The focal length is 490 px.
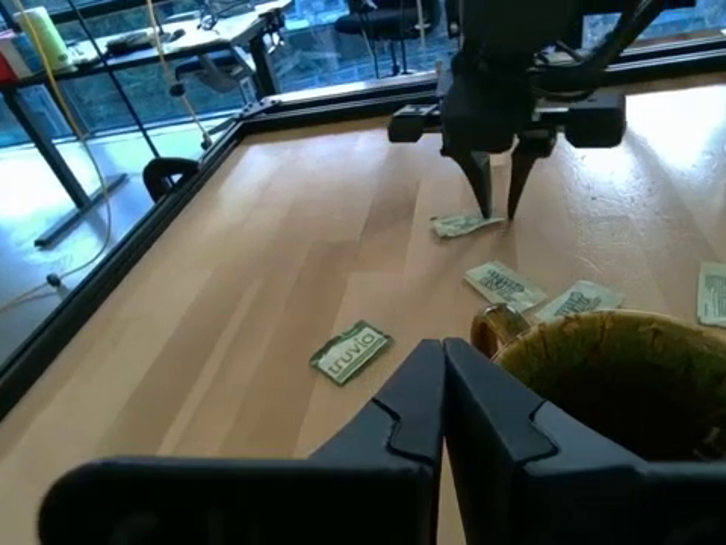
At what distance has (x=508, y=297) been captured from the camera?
0.365m

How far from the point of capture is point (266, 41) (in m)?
2.385

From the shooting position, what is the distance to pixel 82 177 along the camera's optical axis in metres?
3.487

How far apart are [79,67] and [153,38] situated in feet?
1.075

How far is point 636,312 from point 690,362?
2.4cm

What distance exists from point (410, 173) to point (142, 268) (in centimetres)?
30.9

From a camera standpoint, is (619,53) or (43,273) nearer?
(619,53)

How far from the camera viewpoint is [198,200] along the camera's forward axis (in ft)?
2.063

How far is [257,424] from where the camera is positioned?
0.324 m

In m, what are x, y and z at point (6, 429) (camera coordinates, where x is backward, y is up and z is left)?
(-0.374, -0.117, 0.266)

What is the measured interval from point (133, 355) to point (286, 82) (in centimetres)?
319.5

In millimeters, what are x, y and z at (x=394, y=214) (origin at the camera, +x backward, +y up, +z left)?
(-499, 59, -32)

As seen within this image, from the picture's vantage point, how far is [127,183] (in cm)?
339.5

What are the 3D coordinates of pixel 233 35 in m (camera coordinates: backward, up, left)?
(-2.004, 0.957, 0.521)

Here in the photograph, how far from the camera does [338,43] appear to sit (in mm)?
3128

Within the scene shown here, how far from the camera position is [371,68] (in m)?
3.186

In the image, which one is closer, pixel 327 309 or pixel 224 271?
pixel 327 309

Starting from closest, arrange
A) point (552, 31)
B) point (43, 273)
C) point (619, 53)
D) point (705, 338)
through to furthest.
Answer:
1. point (705, 338)
2. point (552, 31)
3. point (619, 53)
4. point (43, 273)

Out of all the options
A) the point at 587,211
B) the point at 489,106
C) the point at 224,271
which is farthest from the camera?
the point at 224,271

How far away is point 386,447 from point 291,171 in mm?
606

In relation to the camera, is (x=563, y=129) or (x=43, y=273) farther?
(x=43, y=273)

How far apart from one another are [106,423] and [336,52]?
10.453 ft

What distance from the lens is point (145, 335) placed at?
0.428m
